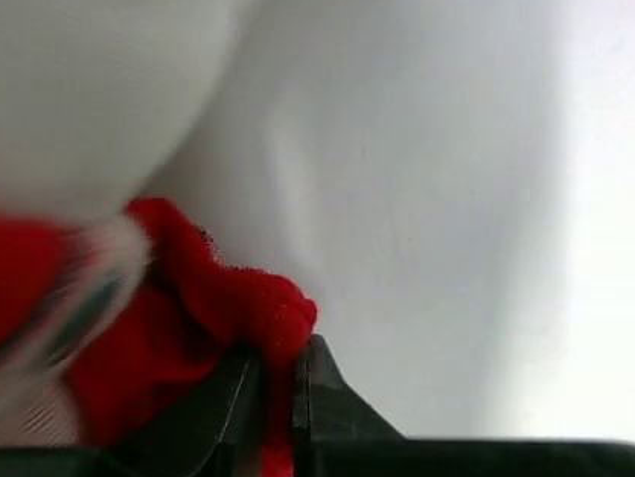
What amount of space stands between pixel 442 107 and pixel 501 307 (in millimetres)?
58

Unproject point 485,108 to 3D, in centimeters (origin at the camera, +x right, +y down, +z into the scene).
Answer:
(4.0, -3.1, 14.5)

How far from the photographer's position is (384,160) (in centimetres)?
15.0

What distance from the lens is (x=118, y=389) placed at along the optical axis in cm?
14.6

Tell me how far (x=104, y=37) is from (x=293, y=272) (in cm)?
7.3

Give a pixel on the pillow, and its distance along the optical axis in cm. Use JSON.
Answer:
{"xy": [9, 61], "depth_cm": 13.0}

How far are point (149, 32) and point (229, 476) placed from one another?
0.10 meters

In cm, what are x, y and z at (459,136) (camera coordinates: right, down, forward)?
(3.4, -2.5, 14.7)

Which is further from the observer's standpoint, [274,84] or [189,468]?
[274,84]

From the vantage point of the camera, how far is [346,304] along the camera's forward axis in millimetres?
165

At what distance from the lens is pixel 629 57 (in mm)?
140

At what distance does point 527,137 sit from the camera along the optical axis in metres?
0.15

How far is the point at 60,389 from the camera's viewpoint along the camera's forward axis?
0.473 feet

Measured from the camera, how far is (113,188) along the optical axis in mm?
149

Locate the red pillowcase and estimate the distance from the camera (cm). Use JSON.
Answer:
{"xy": [194, 320], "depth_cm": 14.9}

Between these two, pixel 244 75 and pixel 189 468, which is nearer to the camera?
pixel 189 468

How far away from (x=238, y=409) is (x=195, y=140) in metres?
0.08

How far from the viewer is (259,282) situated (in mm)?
137

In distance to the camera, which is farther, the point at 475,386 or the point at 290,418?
the point at 475,386
